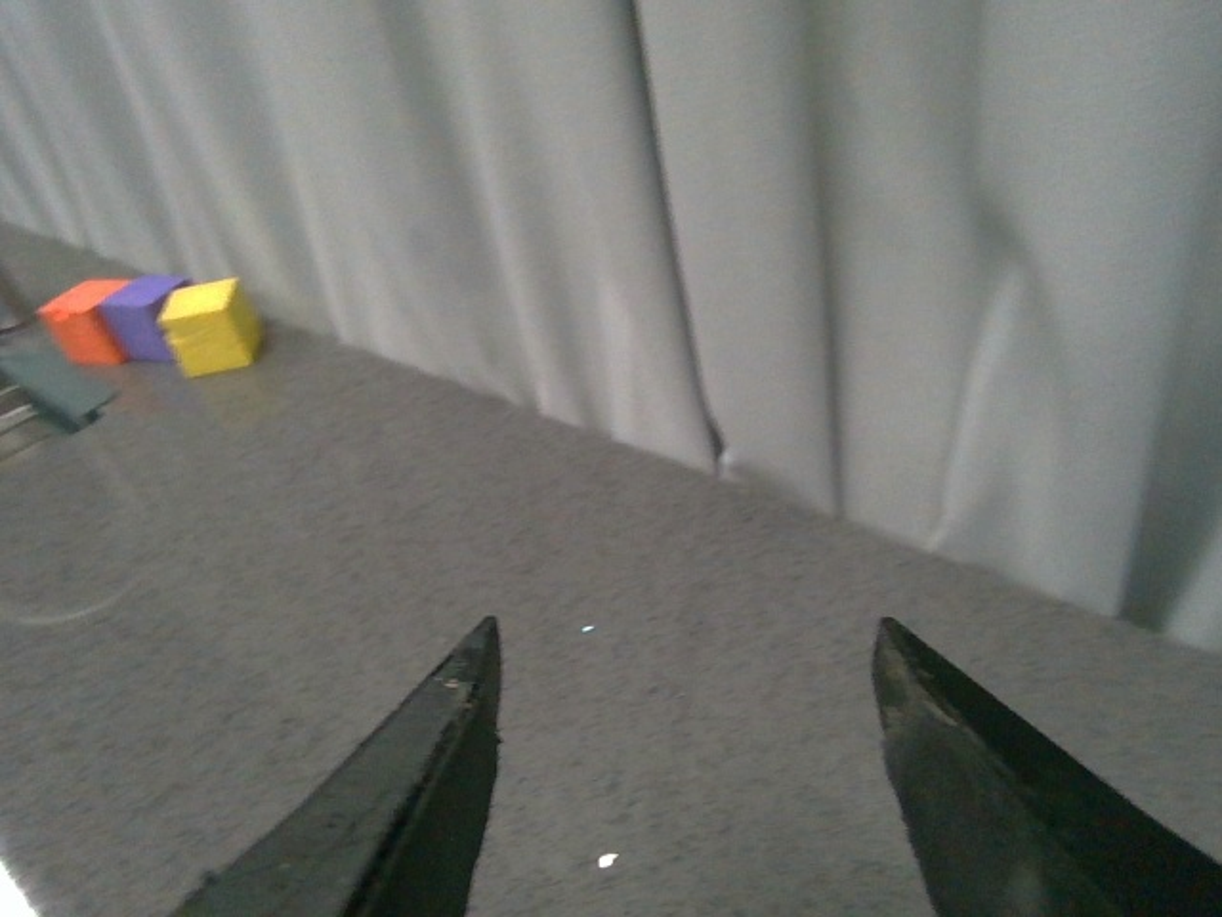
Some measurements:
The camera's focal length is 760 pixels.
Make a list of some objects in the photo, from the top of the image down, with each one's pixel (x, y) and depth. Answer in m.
1. gray curtain: [944, 276]; 0.365 m
2. purple cube: [130, 314]; 0.672 m
3. orange cube: [73, 319]; 0.679 m
4. yellow cube: [210, 327]; 0.654 m

